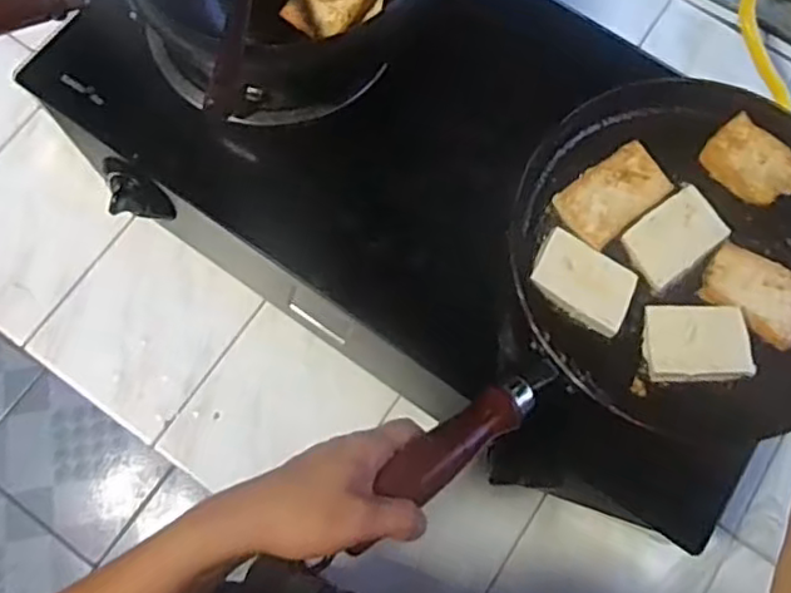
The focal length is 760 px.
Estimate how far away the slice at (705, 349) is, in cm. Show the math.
Opposite edges: (641, 344), (751, 344)
Actual size ≈ 8.3 cm
Size in pixels = 751 - 641 = 110 px
Distance from the camera = focal length · actual size / size in pixels = 760 · 8.3 / 110 = 57.3 cm
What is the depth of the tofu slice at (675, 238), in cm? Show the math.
Opposite edges: (635, 268), (712, 206)
Actual size ≈ 7.9 cm
Size in pixels = √((712 - 635)² + (268 - 206)²) = 99 px
Distance from the camera = focal length · actual size / size in pixels = 760 · 7.9 / 99 = 60.6 cm
